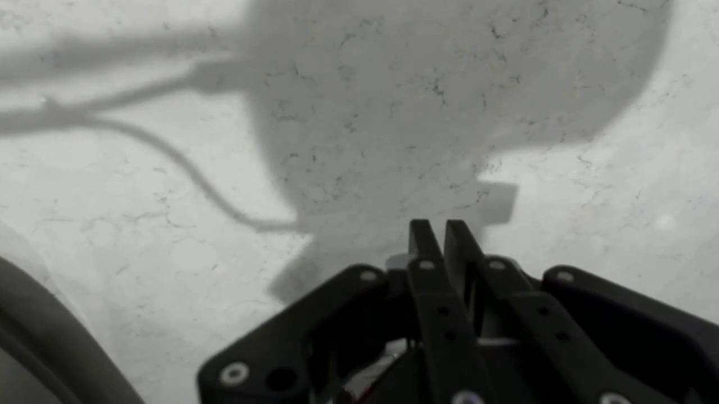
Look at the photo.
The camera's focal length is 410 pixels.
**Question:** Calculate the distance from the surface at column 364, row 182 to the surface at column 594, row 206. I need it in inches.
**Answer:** approx. 6.7 inches

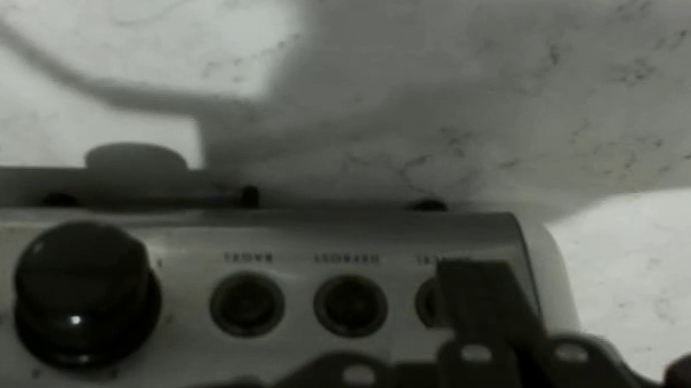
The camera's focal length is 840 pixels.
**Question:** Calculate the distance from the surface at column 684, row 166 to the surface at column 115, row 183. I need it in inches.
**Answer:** approx. 5.9 inches

